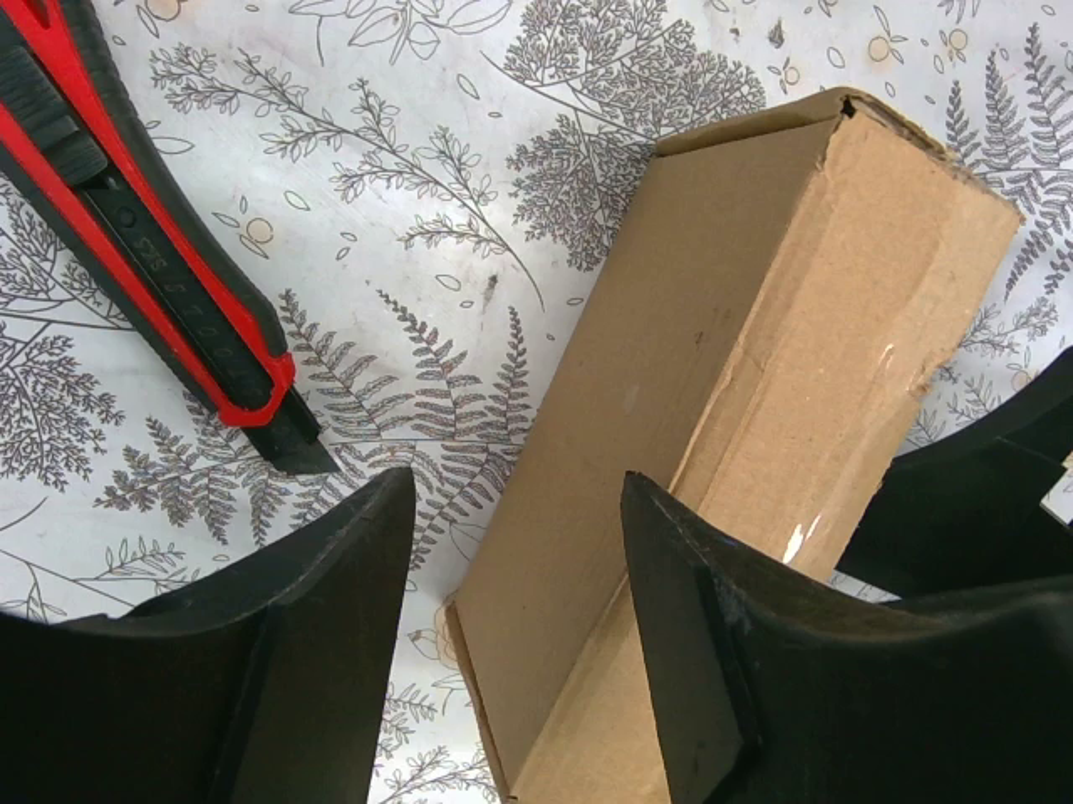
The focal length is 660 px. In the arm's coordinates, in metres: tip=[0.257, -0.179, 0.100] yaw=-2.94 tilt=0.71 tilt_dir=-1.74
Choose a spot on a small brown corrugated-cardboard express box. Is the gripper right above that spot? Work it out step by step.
Small brown corrugated-cardboard express box: pixel (807, 252)
Going straight down, the gripper lands at: (450, 409)
Offset right in the picture ≈ 0.059 m
Offset up in the picture ≈ 0.052 m
Picture right, in the arm's axes = (cos(yaw), sin(yaw)) = (cos(-2.94), sin(-2.94)) = (-0.980, -0.200)
Picture up, in the arm's axes = (-sin(yaw), cos(yaw)) = (0.200, -0.980)
Move = offset right × picture right + offset up × picture up = 0.059 × (-0.980, -0.200) + 0.052 × (0.200, -0.980) = (-0.047, -0.063) m
New position = tip + move = (0.257, -0.179) + (-0.047, -0.063) = (0.210, -0.242) m
Length of the move = √((-0.047)² + (-0.063)²) = 0.079 m
Lined up (within 0.02 m)? 0.079 ≥ 0.02, so no
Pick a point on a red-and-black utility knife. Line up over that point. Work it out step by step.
Red-and-black utility knife: pixel (79, 154)
Going straight down, the gripper lands at: (450, 409)
Offset right in the picture ≈ -0.098 m
Offset up in the picture ≈ 0.076 m
Picture right, in the arm's axes = (cos(yaw), sin(yaw)) = (cos(-2.94), sin(-2.94)) = (-0.980, -0.200)
Picture up, in the arm's axes = (-sin(yaw), cos(yaw)) = (0.200, -0.980)
Move = offset right × picture right + offset up × picture up = -0.098 × (-0.980, -0.200) + 0.076 × (0.200, -0.980) = (0.111, -0.055) m
New position = tip + move = (0.257, -0.179) + (0.111, -0.055) = (0.368, -0.234) m
Length of the move = √(0.111² + (-0.055)²) = 0.124 m
Already lined up (within 0.02 m)? 0.124 ≥ 0.02, so no
